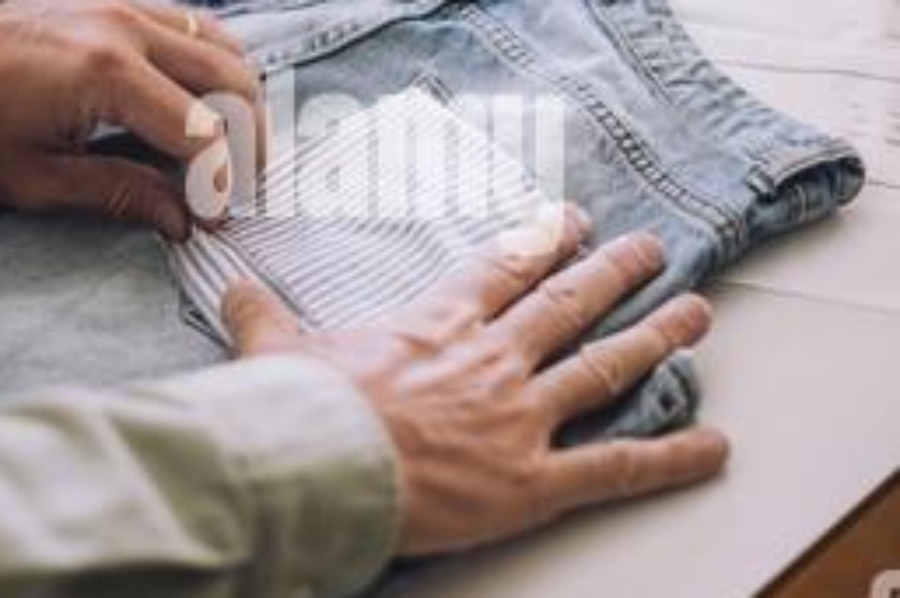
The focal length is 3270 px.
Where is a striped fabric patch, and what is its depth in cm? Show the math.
Position in the image: (362, 215)
Endpoints: (183, 288), (513, 159)
Apparent size = sqrt((513 - 183)^2 + (288 - 159)^2) = 354 px
Physical size: about 14.3 cm
Depth = focal length * physical size / apparent size = 3270 * 14.3 / 354 = 132.1 cm
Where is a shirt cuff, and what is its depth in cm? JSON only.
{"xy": [302, 480], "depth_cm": 116.9}
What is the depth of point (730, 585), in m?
1.22
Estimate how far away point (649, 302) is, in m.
1.28
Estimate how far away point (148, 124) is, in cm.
132.2
